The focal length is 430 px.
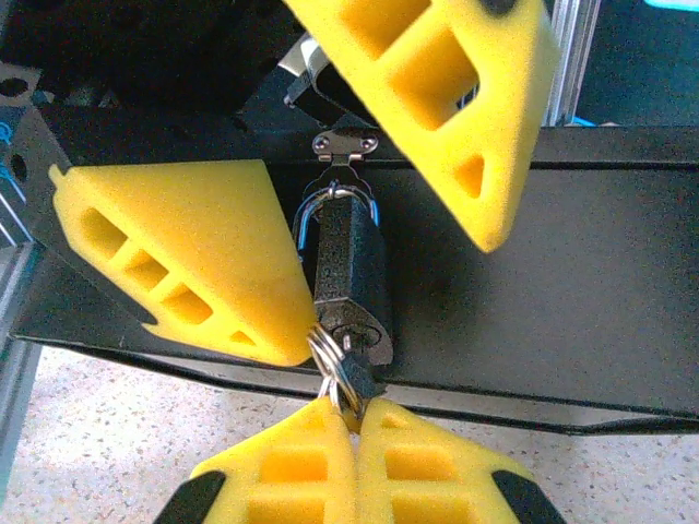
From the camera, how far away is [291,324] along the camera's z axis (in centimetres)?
10.0

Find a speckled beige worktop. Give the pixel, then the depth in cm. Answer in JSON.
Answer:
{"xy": [109, 459], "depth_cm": 27.4}

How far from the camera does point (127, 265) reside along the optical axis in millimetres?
92

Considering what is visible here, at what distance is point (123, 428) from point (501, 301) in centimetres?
28.1

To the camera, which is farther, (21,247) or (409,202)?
(21,247)

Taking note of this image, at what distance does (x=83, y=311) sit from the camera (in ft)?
0.487

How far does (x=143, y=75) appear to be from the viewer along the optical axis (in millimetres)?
104

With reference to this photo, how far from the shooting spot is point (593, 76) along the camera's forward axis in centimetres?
59.0

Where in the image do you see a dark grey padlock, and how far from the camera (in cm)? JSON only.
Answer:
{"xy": [351, 272], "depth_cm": 9.7}

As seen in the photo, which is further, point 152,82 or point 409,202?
point 409,202

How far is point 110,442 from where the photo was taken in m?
0.283

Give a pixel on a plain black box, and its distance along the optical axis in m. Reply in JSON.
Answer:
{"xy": [568, 306], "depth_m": 0.114}

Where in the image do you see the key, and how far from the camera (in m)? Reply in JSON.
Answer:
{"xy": [359, 384], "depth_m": 0.092}

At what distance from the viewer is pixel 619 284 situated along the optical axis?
11.2 cm

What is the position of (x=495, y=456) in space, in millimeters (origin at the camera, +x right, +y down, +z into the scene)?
(23, 30, 67)

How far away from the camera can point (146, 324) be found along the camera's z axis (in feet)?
0.343

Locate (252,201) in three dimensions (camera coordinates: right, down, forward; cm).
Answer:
(-2.6, -1.7, 11.1)

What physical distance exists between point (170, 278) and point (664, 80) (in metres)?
0.624

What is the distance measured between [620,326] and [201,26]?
0.125 metres

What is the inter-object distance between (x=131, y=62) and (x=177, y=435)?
25.1 centimetres
